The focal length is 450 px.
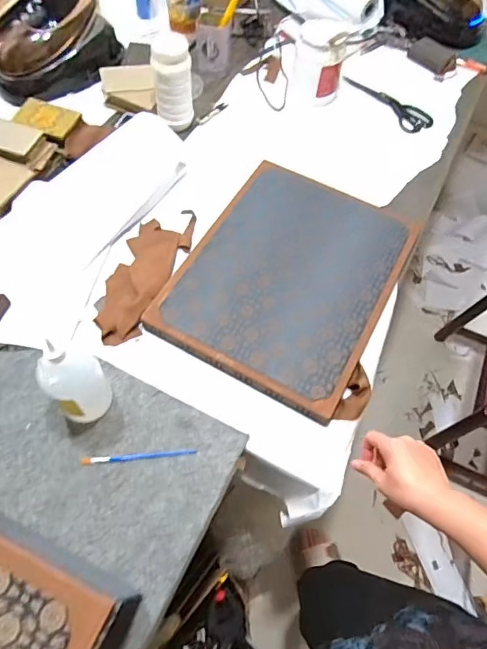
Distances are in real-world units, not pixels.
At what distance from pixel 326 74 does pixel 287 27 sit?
32.6cm

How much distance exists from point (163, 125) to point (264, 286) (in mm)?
416

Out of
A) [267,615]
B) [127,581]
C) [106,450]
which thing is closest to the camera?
[127,581]

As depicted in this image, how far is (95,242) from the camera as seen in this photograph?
2.843 feet

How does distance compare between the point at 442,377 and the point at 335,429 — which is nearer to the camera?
the point at 335,429

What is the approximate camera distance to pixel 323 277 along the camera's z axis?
32.52 inches

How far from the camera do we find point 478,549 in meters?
0.44

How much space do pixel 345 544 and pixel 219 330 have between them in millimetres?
938

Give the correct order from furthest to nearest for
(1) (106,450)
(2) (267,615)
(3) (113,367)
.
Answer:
(2) (267,615) > (3) (113,367) > (1) (106,450)

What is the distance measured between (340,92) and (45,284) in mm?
843

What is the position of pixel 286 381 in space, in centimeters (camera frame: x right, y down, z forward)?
(6.8, 9.1, 71.1)

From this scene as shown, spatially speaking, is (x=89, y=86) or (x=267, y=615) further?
(x=267, y=615)

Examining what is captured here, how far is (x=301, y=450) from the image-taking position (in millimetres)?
700

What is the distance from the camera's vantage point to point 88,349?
73.8 cm

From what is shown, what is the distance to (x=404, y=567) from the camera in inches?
50.37

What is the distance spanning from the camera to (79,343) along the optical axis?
741 mm

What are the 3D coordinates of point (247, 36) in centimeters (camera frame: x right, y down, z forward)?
(1.2, -77.9, 121.7)

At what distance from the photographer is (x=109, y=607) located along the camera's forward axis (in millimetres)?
458

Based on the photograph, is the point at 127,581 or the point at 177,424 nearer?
the point at 127,581

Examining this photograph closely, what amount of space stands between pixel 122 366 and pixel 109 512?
226 millimetres

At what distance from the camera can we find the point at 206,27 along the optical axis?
1.05 m

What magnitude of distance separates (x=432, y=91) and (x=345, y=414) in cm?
92.4

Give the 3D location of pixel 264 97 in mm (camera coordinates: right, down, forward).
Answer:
(52, -555, 1097)
